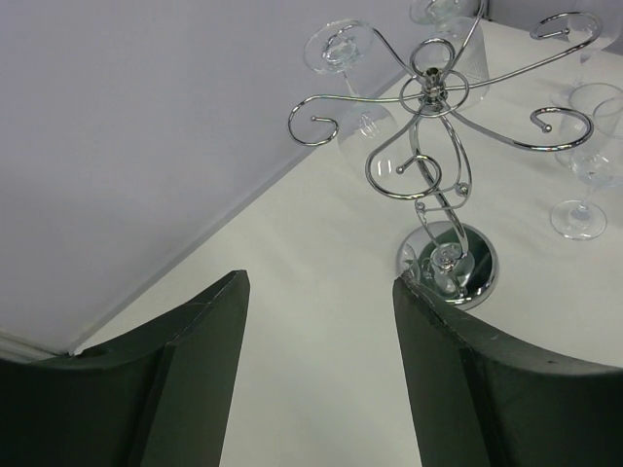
front-most of the surface at (x=34, y=204), the surface at (x=442, y=92) = surface at (x=442, y=92)
farther of the surface at (x=159, y=269) and the surface at (x=192, y=344) = surface at (x=159, y=269)
the surface at (x=58, y=280) depth from viewpoint (cm) = 64
distance from camera to the surface at (x=312, y=56) (cm) = 37
